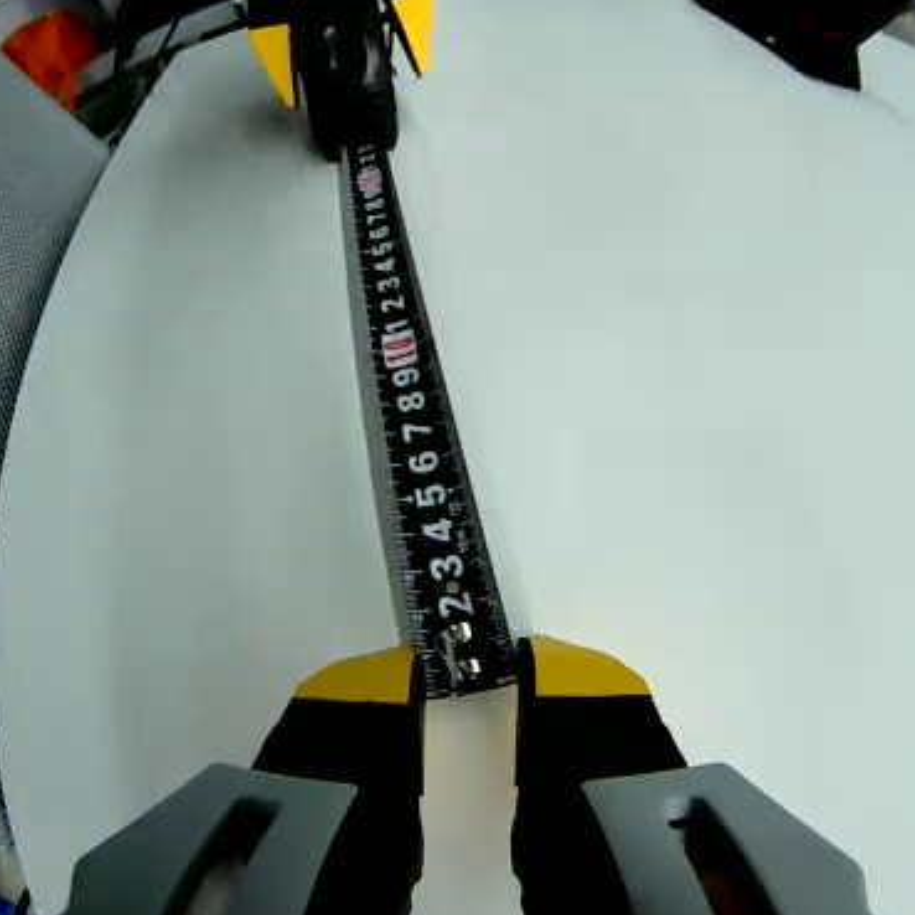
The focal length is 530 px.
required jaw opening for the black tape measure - 26 millimeters
